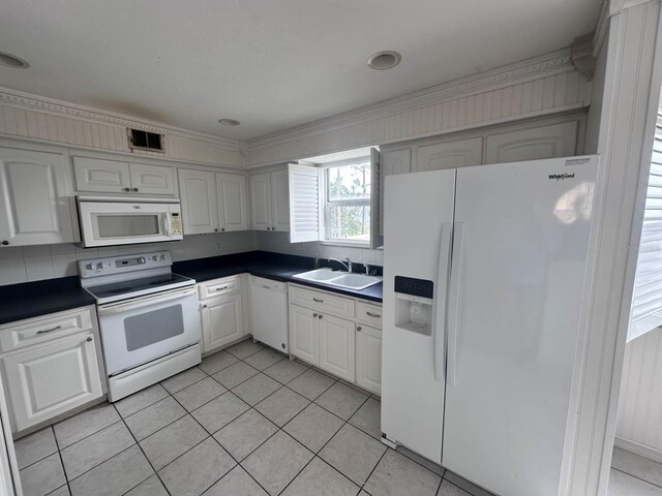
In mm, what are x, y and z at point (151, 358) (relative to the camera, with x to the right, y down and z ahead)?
(-1551, 952, 2379)

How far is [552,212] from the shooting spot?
3.83 ft

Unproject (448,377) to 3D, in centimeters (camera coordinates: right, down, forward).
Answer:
(62, 69, 146)

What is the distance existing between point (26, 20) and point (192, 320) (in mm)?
2230

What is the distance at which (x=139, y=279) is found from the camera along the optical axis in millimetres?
2664

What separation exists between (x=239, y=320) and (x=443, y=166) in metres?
2.56

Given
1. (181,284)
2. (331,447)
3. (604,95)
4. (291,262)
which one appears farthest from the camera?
(291,262)

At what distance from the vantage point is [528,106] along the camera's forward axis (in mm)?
1588

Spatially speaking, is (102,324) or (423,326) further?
(102,324)

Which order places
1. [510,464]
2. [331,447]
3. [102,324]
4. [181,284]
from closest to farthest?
1. [510,464]
2. [331,447]
3. [102,324]
4. [181,284]

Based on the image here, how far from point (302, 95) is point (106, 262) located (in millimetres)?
2255

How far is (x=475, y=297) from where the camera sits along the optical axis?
4.43 ft

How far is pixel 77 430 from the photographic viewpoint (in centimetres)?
195

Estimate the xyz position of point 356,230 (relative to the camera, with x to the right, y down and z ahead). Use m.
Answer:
(0.27, -0.18, 2.89)

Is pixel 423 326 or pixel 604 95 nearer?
pixel 604 95

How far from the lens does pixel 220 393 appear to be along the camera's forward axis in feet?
7.67

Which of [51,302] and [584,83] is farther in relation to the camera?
[51,302]

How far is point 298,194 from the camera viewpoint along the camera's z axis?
2820 mm

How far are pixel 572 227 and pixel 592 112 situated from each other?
2.31 ft

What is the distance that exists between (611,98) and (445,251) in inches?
34.9

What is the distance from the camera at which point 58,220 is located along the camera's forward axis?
6.91 ft

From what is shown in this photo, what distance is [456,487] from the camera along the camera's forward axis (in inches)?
60.3

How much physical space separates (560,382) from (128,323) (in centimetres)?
284
